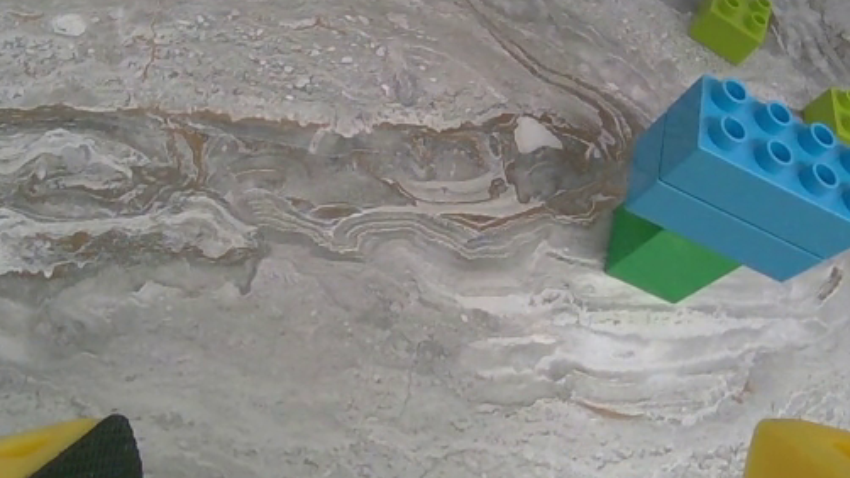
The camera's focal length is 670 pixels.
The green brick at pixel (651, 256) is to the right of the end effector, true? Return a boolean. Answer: true
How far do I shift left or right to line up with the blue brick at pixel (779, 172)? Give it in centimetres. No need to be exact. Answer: Maybe 10 cm right.
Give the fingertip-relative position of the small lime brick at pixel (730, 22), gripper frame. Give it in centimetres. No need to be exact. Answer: Move 15 cm right, 1 cm up and 27 cm forward.
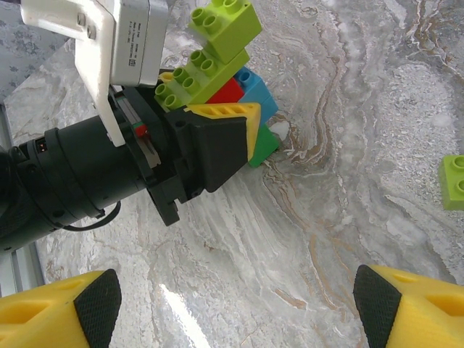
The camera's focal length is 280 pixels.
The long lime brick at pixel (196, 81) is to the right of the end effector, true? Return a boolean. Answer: false
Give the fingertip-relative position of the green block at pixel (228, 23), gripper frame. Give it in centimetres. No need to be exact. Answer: Move 0 cm left, 8 cm up and 11 cm forward.
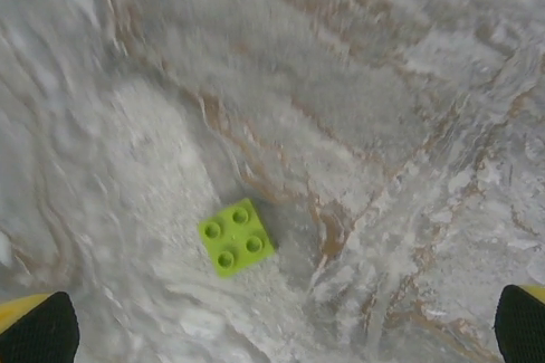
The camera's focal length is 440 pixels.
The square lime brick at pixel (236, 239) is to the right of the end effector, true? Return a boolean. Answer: false
